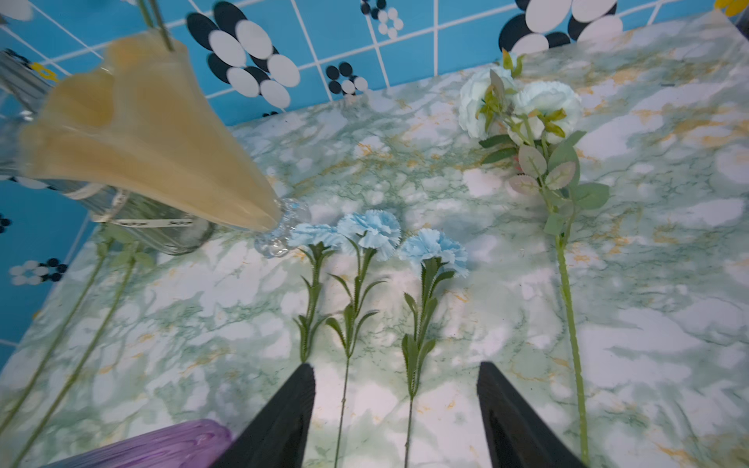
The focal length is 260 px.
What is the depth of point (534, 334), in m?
0.237
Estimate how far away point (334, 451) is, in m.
0.239
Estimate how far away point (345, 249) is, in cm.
30.1
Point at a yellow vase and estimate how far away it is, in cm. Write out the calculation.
Pixel: (142, 133)
Edge pixels: (145, 196), (182, 44)
Size in the image = √((182 − 145)² + (196 − 44)²) = 156 px
Actual size ≈ 12.5 cm
Depth = focal length × actual size ÷ size in the image = 260 × 12.5 ÷ 156 = 20.8 cm
